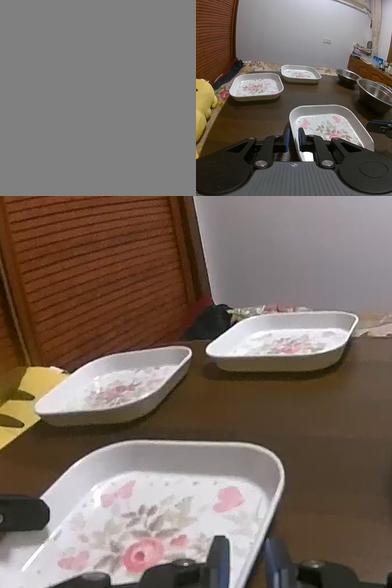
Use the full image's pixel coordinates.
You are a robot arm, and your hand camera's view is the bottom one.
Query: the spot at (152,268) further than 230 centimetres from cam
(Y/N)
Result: N
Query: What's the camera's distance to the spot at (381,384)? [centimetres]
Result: 31.7 centimetres
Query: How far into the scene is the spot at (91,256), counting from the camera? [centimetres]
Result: 104.2 centimetres
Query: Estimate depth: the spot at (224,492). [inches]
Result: 8.8 inches
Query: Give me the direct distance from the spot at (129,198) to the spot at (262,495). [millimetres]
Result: 1155 millimetres
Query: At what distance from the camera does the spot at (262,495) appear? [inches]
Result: 8.3 inches
